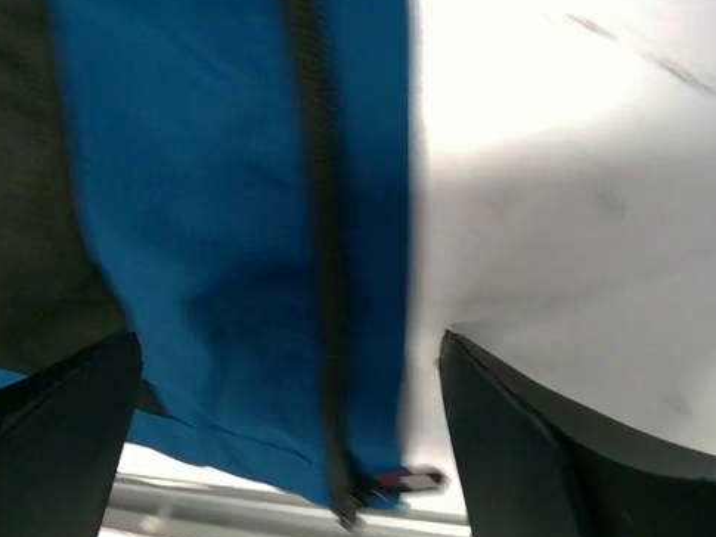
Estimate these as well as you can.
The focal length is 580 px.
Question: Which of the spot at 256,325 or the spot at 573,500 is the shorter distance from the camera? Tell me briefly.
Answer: The spot at 573,500 is closer.

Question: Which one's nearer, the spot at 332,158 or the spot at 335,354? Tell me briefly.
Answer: The spot at 332,158 is closest.

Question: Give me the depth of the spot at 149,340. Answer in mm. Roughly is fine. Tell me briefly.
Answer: The spot at 149,340 sits about 183 mm away.

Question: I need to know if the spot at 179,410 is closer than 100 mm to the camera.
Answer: no

